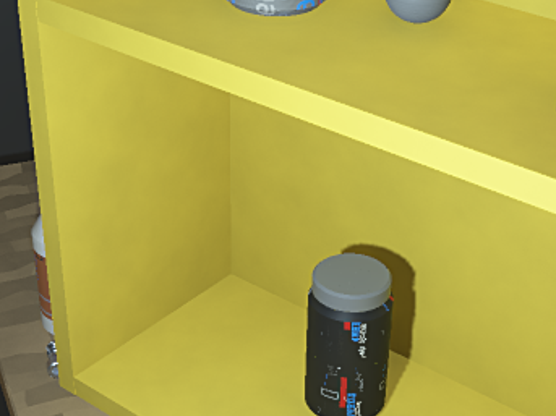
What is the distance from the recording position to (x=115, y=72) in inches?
31.62

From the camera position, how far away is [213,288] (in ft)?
3.240

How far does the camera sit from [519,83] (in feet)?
2.029

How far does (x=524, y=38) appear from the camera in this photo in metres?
0.675

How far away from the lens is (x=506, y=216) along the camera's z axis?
0.787 meters

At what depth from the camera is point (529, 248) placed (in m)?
0.785

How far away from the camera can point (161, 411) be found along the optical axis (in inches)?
33.42

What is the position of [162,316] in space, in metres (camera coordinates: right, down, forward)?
(-0.097, 0.091, 0.948)

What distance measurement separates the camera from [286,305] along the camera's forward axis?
968 mm

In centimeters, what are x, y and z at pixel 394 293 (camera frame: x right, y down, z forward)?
(9.2, 6.8, 88.7)

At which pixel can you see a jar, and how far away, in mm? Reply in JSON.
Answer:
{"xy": [347, 339], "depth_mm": 790}
